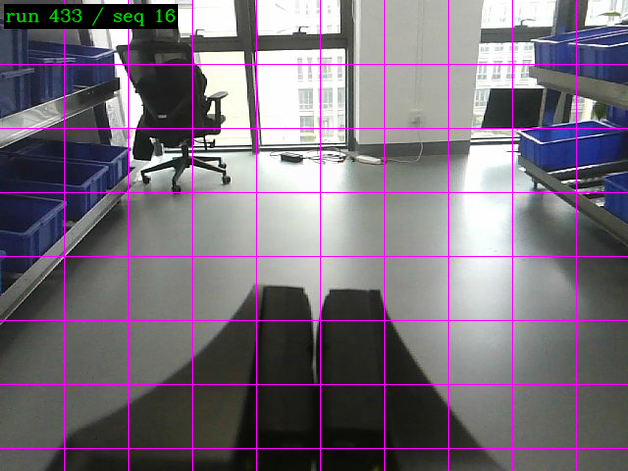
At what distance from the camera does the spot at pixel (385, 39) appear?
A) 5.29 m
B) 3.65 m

B) 3.65 m

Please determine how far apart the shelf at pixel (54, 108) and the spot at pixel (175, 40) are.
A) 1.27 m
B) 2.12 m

A) 1.27 m

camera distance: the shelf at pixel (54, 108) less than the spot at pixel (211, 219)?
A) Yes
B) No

A) Yes

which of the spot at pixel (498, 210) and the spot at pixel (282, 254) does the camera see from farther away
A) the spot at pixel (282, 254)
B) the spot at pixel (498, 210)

B) the spot at pixel (498, 210)

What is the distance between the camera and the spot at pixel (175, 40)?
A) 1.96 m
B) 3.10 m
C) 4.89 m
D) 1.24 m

B) 3.10 m

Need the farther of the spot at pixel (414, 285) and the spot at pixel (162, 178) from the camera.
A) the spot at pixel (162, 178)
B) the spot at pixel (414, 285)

A) the spot at pixel (162, 178)

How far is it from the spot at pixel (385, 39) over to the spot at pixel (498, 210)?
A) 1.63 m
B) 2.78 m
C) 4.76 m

A) 1.63 m

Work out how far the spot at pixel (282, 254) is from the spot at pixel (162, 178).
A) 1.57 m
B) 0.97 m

A) 1.57 m

